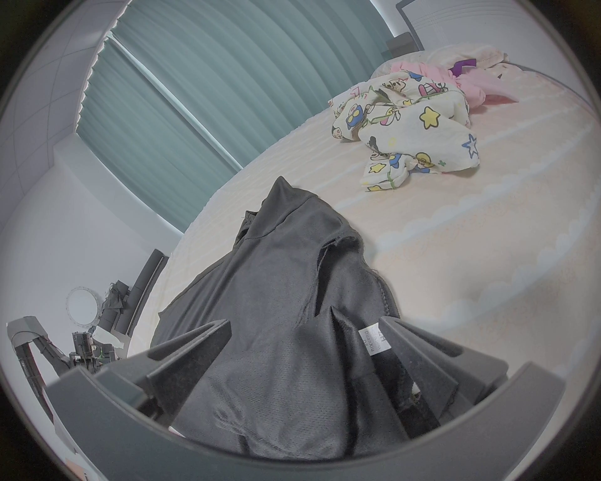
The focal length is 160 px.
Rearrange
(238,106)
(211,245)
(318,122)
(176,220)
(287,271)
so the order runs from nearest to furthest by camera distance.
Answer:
(287,271), (211,245), (318,122), (238,106), (176,220)

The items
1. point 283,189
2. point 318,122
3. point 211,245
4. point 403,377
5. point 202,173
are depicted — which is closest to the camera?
point 403,377

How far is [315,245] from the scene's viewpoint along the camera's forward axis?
17.6cm

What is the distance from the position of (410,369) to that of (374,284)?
68 mm

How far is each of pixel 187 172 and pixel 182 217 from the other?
80.2 cm

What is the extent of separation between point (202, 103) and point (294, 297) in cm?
174.4

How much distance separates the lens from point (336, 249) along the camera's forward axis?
0.141m

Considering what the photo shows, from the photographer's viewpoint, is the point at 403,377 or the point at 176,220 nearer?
the point at 403,377

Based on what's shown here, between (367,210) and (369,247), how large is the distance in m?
0.049

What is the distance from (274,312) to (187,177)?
81.19 inches

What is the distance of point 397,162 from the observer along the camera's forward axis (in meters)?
0.150

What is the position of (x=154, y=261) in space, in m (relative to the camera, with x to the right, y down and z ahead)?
(-1.972, 0.276, 1.731)

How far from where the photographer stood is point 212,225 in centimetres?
59.8

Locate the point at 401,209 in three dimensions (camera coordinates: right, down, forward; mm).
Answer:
(101, -32, 144)

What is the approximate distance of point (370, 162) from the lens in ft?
0.682

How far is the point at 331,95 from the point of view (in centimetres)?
101.8

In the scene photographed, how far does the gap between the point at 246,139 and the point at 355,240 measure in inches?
62.55

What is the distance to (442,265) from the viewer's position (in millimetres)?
95

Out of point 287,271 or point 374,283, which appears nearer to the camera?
point 374,283

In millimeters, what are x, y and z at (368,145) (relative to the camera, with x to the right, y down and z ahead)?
(108, -151, 222)

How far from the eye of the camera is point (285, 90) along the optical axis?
99.9cm

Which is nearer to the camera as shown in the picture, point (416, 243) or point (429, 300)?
point (429, 300)

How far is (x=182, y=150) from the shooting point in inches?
52.44
